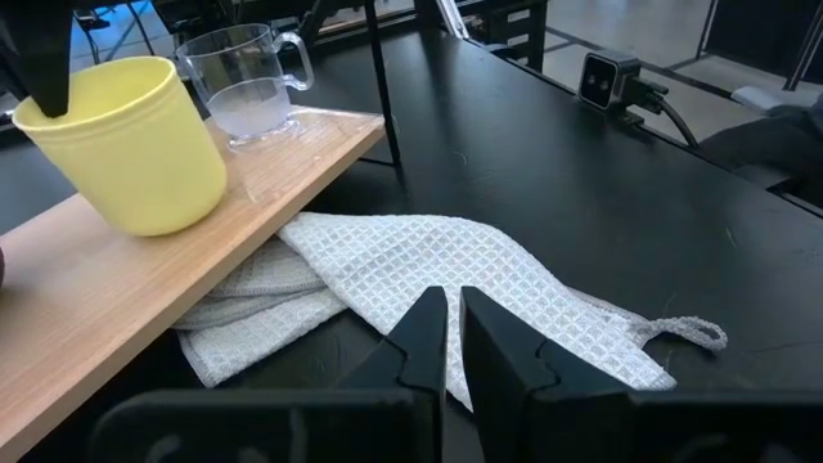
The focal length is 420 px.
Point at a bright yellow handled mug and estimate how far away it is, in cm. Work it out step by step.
Pixel: (130, 147)
Edges: (82, 71), (166, 233)
Apparent size = √((166 - 82)² + (233 - 71)²) = 182 px
Physical size ≈ 11.2 cm
Depth = focal length × physical size / apparent size = 420 × 11.2 / 182 = 25.8 cm
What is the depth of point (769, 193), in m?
0.28
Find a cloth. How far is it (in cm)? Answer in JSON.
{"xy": [381, 256], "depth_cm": 26.5}
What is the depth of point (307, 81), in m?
0.34
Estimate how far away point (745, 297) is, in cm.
22.4
